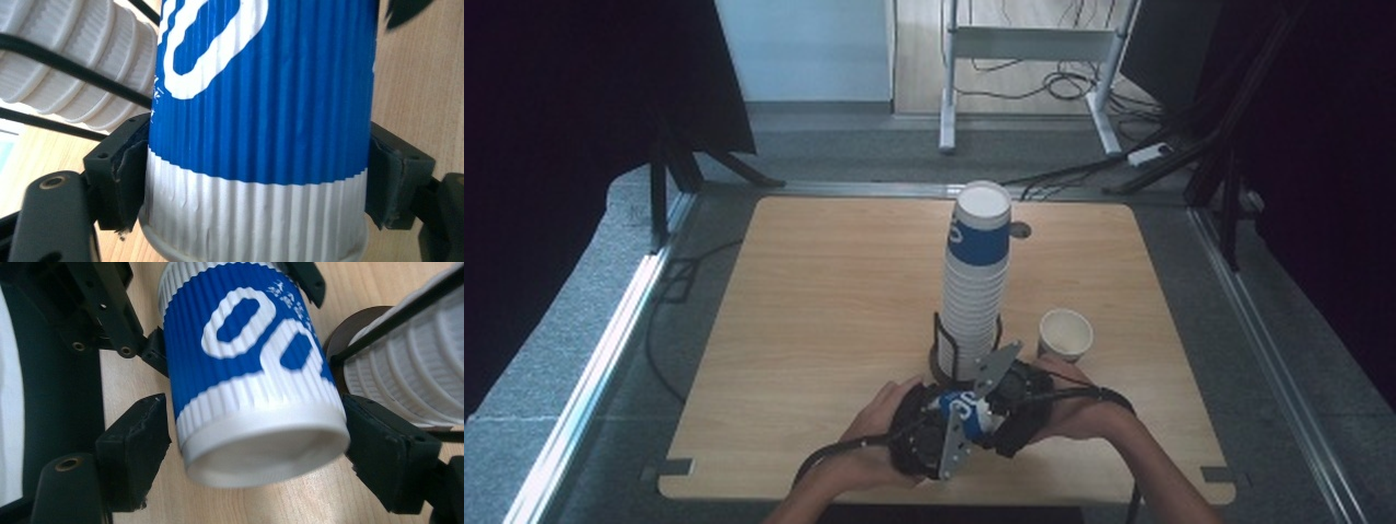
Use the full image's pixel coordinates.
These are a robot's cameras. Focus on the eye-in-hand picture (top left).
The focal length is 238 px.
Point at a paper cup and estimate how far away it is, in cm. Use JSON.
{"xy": [263, 109], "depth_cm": 4.9}
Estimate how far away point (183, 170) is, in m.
0.06
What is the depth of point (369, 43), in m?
0.06
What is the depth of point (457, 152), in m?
0.10
